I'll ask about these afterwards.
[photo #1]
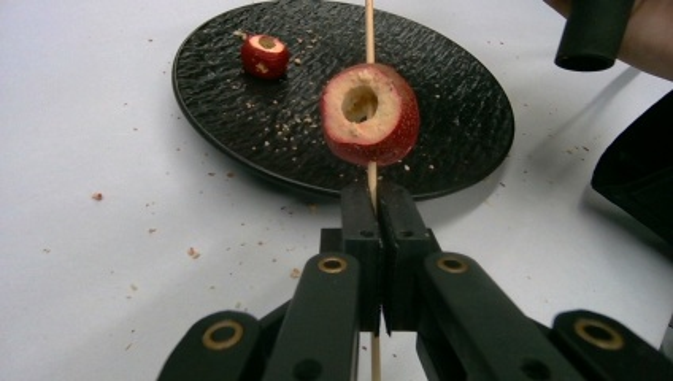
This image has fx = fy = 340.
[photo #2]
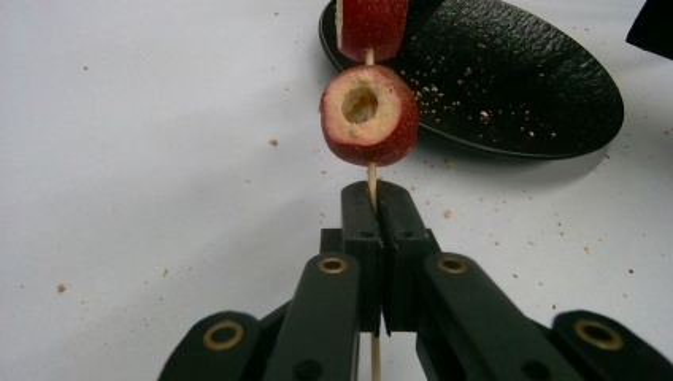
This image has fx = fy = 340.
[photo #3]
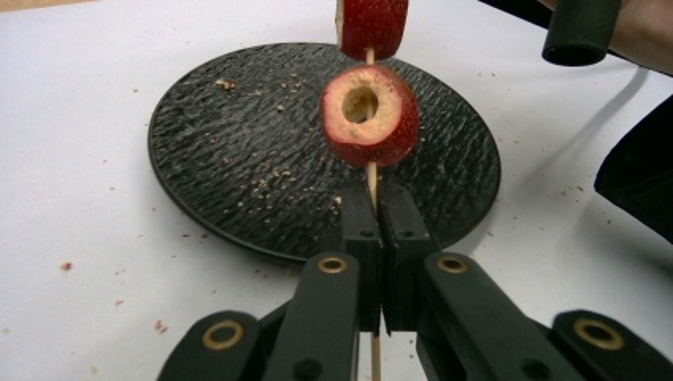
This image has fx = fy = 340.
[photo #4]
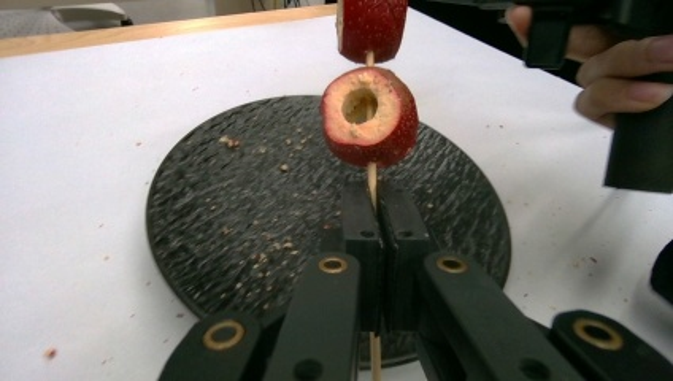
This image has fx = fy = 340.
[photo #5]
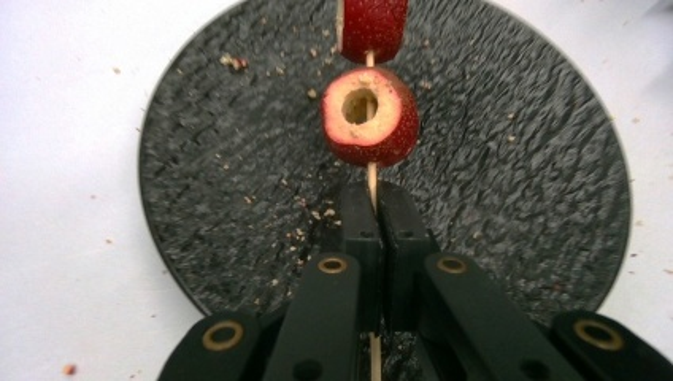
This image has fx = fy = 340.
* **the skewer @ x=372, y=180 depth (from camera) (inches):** 4.0
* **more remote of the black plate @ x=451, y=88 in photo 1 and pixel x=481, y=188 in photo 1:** black plate @ x=451, y=88 in photo 1
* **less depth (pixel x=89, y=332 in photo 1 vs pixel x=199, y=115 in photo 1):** pixel x=89, y=332 in photo 1
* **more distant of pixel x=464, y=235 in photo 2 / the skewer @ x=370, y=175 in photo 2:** pixel x=464, y=235 in photo 2
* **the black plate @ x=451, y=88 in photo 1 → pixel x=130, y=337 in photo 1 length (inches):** 9.1
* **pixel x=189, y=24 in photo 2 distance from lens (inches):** 9.6
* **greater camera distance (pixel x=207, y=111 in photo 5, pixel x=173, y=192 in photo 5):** pixel x=207, y=111 in photo 5
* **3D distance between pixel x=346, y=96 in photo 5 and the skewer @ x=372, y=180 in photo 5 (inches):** 1.0
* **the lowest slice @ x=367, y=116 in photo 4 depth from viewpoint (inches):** 4.0
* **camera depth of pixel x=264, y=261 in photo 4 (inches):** 6.9
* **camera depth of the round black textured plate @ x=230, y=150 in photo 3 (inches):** 7.9
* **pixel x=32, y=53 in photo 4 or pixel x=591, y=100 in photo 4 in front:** pixel x=591, y=100 in photo 4
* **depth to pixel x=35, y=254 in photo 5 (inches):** 5.5
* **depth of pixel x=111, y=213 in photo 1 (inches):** 6.0
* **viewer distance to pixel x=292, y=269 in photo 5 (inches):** 5.1
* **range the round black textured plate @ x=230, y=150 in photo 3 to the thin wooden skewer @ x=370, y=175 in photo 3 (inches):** 4.8
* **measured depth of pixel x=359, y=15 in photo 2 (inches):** 3.9
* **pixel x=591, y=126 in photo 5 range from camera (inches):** 6.3
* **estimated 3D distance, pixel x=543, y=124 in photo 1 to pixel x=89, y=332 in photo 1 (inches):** 11.6
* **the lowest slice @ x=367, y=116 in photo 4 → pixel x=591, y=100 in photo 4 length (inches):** 4.6
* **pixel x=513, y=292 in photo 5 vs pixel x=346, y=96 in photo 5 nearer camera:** pixel x=346, y=96 in photo 5
